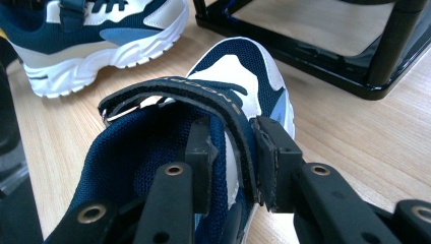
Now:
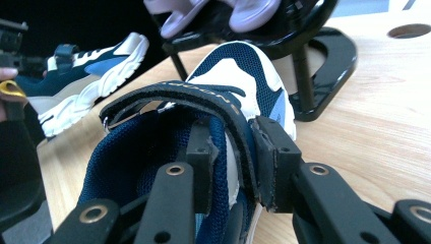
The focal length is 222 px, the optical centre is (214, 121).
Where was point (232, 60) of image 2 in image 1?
moved
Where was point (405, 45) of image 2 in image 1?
out of view
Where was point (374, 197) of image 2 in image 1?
out of view
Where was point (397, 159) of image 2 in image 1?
out of view
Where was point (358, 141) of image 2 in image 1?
out of view
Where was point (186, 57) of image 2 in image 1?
out of view
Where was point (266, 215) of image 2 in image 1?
hidden
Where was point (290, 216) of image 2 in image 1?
hidden
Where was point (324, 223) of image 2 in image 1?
on the gripper
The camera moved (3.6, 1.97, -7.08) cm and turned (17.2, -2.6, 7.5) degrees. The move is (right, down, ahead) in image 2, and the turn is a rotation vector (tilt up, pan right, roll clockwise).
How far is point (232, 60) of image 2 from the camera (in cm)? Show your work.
In image 1: it moved, so can't triangulate
Depth ≈ 17.7 cm
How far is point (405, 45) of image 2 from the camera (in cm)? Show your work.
In image 1: out of view, so can't triangulate
Depth ≈ 30.3 cm
